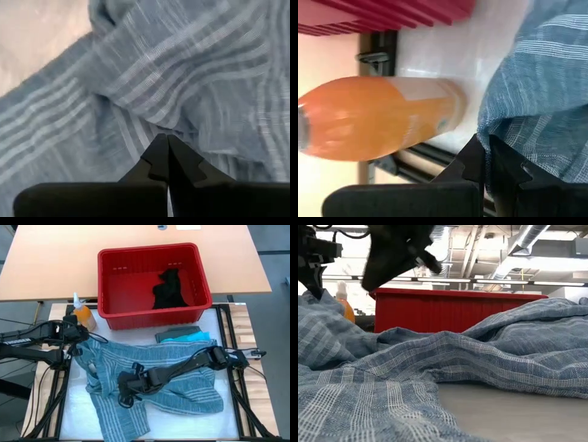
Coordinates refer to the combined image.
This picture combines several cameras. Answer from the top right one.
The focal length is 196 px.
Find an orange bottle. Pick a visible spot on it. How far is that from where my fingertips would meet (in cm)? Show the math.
Where the fingertips would meet: at (485, 144), depth ≈ 11.0 cm
Orange bottle: at (375, 117), depth ≈ 16.8 cm
Ahead = object depth − fingertip depth = 16.8 − 11.0 = 5.8 cm
Right of the fingertips ≈ -8.9 cm
Down from the fingertips ≈ -1.3 cm
Total distance = √(ahead² + right² + down²) = √(5.8² + (-8.9)² + (-1.3)²) = 10.7 cm
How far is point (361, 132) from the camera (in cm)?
16.2
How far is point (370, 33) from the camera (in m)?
0.36
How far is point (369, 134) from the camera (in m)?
0.17
